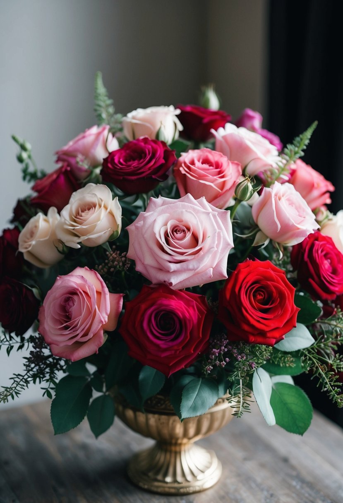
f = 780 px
Between the vase pedestal foot near (175,468) and the pink rose near (181,242), the one that lies farther from the camera is the vase pedestal foot.
The longest side of the vase pedestal foot near (175,468) is approximately 5 in.
The width across the gold pedestal vase near (173,446) works out to 6 in.
The real-world width of the pink rose near (181,242) is close to 4 in.
The length of the cream rose near (246,148) is about 4 in.
Out of the white rose near (89,217) and the gold pedestal vase near (173,446), closest to the camera is the white rose.
From the image, the width of the deep red rose near (166,328) is estimated at 4 in.
